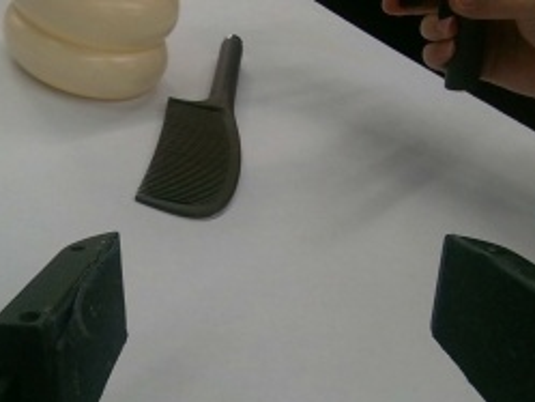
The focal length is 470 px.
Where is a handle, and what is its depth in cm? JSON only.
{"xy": [224, 87], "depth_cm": 33.3}
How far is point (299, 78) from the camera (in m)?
0.422
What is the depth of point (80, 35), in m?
0.259
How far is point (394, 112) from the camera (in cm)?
43.5
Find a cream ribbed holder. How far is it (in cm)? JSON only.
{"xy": [89, 44], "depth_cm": 26.5}
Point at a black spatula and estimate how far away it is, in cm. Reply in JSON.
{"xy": [190, 183], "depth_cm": 25.9}
